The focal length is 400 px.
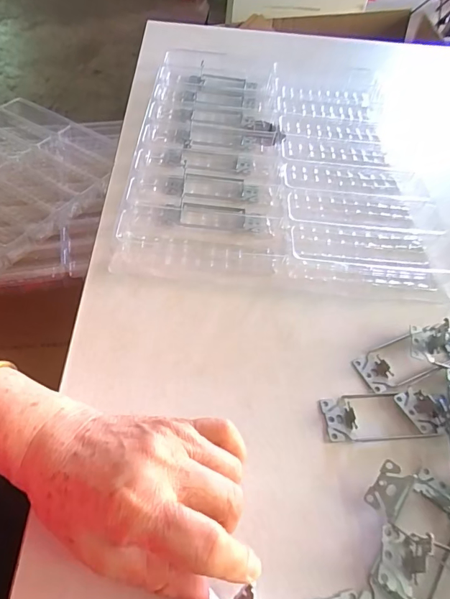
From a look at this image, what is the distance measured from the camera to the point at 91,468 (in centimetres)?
22.8

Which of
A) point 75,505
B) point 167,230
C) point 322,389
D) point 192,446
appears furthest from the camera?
point 167,230

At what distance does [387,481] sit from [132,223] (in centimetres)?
32.2

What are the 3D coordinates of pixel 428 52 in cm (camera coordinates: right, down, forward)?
(38.6, -47.0, 76.2)

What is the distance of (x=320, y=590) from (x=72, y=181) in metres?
0.722

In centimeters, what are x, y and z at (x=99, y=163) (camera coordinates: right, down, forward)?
(-24.0, -26.1, 75.5)

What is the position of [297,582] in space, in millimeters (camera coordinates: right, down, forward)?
(45, 174, 260)

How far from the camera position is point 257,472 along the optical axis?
0.294 meters

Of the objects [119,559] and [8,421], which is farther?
[8,421]

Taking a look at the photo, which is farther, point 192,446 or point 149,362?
point 149,362

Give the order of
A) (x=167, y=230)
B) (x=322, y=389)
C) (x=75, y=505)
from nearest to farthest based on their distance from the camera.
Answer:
(x=75, y=505)
(x=322, y=389)
(x=167, y=230)

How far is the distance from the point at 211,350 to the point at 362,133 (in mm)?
399

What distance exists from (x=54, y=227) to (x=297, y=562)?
610 mm

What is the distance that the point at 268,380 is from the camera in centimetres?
33.6

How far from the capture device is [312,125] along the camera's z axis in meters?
0.548

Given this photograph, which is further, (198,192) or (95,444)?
(198,192)

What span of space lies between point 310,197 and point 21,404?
13.80 inches

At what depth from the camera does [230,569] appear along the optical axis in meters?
0.210

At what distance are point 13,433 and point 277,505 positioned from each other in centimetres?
18.0

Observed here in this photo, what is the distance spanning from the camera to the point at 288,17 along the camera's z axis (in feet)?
4.453

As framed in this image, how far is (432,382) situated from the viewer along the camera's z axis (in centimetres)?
34.9

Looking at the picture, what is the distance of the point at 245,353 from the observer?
34.8 cm

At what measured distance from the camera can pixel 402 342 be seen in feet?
1.212
